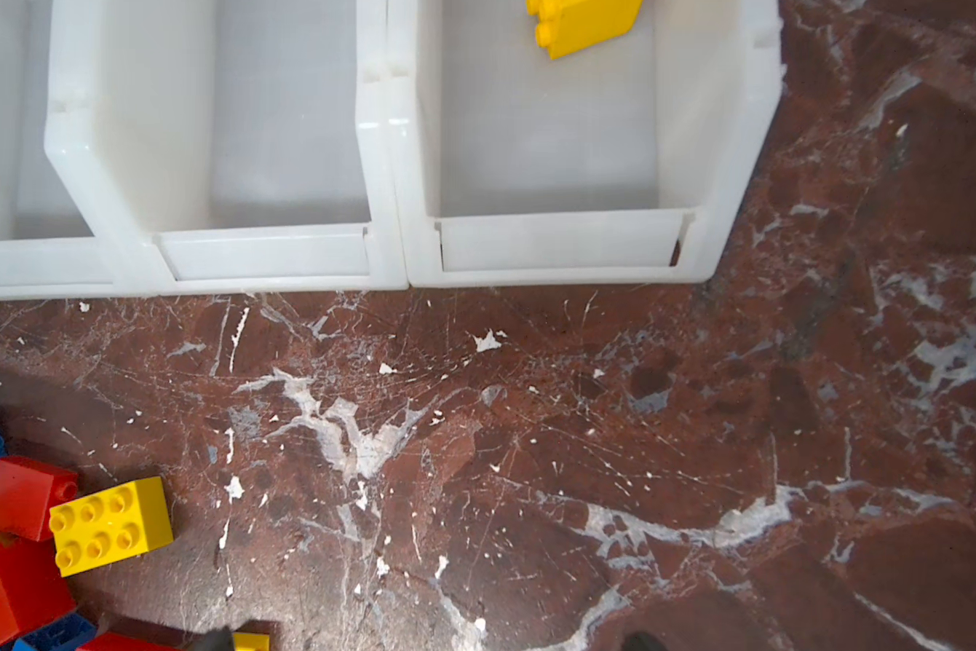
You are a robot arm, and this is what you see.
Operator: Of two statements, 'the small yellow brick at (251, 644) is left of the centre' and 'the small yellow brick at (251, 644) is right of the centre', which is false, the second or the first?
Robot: The second
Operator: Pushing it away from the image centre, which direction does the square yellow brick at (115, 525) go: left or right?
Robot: Left
